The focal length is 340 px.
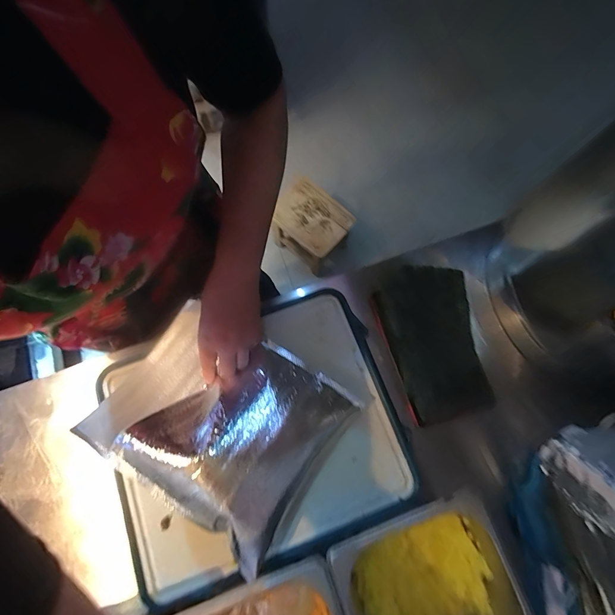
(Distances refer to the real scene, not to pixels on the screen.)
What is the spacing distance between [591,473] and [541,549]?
0.510ft

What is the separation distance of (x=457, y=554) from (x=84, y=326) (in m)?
0.526

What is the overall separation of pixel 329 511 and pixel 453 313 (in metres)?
0.317

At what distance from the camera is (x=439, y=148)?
1.360 metres

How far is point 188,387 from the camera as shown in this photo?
0.454 metres

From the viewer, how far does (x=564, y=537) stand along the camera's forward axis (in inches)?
16.03

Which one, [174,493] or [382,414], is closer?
[174,493]

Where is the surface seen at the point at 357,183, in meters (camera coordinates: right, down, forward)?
(0.242, -0.605, 1.645)

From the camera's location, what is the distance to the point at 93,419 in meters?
0.441

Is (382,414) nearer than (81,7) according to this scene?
No

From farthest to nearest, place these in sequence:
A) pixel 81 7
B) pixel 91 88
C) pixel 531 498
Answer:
pixel 531 498 → pixel 91 88 → pixel 81 7

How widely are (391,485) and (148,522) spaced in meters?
0.308

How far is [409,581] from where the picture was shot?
0.382 meters

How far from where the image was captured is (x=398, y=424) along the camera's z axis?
0.459m

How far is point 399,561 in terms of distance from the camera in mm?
382

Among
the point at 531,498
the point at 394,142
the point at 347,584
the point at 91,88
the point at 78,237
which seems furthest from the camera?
the point at 394,142

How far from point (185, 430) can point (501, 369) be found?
494 millimetres

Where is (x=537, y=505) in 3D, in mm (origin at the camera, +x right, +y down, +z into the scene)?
(292, 250, 427)

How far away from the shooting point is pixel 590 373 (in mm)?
462

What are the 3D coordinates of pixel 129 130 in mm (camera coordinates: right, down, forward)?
(-114, -114, 217)

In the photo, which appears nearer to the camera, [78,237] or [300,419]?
[78,237]

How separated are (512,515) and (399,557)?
172 millimetres

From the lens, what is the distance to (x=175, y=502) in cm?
38.4
